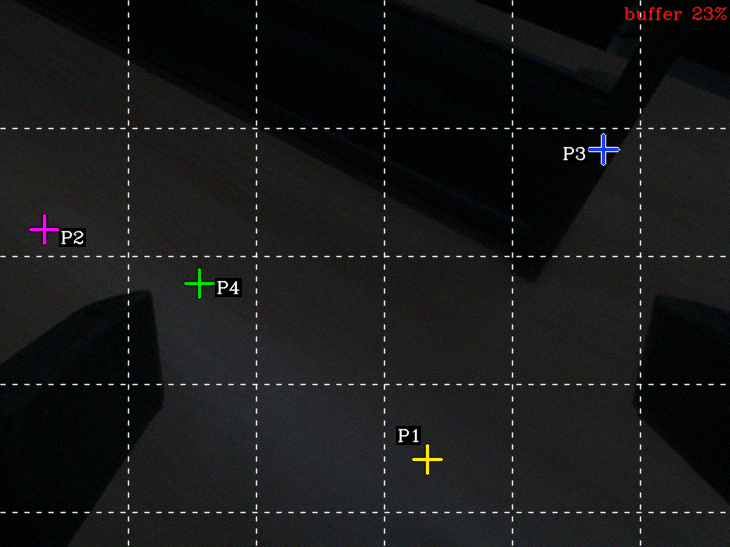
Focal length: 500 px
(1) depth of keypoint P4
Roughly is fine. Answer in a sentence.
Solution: The camera is 211 mm from keypoint P4.
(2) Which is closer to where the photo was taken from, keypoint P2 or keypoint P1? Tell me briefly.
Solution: Keypoint P1, by the look of it.
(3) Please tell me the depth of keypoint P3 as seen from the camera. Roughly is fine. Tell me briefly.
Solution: 205 mm from the camera.
